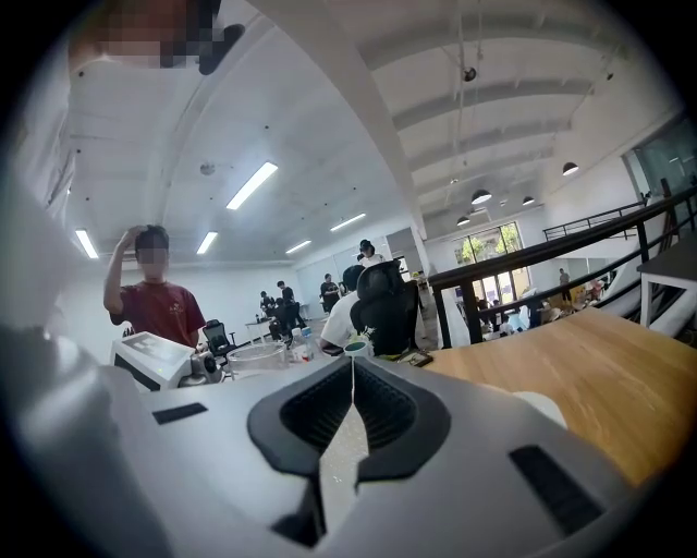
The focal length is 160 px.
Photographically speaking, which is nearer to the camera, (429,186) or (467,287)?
(467,287)

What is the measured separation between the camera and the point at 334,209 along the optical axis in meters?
5.16

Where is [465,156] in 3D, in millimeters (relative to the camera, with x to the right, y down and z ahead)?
(2956, -3111, 3187)

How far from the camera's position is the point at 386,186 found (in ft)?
14.86

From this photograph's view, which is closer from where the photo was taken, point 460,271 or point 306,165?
point 460,271

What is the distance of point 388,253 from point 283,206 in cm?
351.6

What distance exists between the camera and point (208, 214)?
3179 mm

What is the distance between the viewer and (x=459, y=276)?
708 mm

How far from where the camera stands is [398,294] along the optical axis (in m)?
0.85

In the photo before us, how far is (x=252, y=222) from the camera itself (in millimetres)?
4349

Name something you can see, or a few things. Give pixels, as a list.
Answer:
- clear cup (258, 359)

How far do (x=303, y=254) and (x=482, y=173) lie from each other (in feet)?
22.56

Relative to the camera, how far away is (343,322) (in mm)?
1017

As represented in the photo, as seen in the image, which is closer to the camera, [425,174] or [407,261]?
[425,174]

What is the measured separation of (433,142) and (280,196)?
3867 millimetres

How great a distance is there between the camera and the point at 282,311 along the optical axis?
3.33 m

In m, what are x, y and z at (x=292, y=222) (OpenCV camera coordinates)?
(-1.956, -1.788, 5.166)

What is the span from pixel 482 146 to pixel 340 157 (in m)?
3.55
